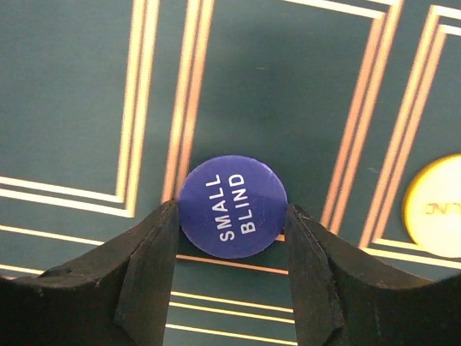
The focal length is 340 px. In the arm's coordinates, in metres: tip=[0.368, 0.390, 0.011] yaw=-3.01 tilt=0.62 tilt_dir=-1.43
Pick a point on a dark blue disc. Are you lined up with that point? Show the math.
Dark blue disc: pixel (233, 200)
Spot straight below the gripper: (231, 210)
Error right in the picture ≈ 0.001 m
Error up in the picture ≈ 0.007 m
Picture right, in the arm's axes = (cos(yaw), sin(yaw)) = (cos(-3.01), sin(-3.01)) = (-0.991, -0.131)
Picture up, in the arm's axes = (-sin(yaw), cos(yaw)) = (0.131, -0.991)
Move = error right × picture right + error up × picture up = 0.001 × (-0.991, -0.131) + 0.007 × (0.131, -0.991) = (0.000, -0.007) m
Goal = tip + move = (0.368, 0.390) + (0.000, -0.007) = (0.368, 0.383) m
Length of the move = √(0.000² + (-0.007)²) = 0.007 m
Lined up (within 0.02 m)? 0.007 < 0.02, so yes
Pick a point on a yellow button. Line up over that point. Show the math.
Yellow button: pixel (459, 200)
Spot straight below the gripper: (231, 210)
Error right in the picture ≈ 0.100 m
Error up in the picture ≈ 0.005 m
Picture right, in the arm's axes = (cos(yaw), sin(yaw)) = (cos(-3.01), sin(-3.01)) = (-0.991, -0.131)
Picture up, in the arm's axes = (-sin(yaw), cos(yaw)) = (0.131, -0.991)
Move = error right × picture right + error up × picture up = 0.100 × (-0.991, -0.131) + 0.005 × (0.131, -0.991) = (-0.098, -0.018) m
Goal = tip + move = (0.368, 0.390) + (-0.098, -0.018) = (0.270, 0.372) m
Length of the move = √((-0.098)² + (-0.018)²) = 0.100 m
Lined up before moving (within 0.02 m)? 0.100 ≥ 0.02, so no
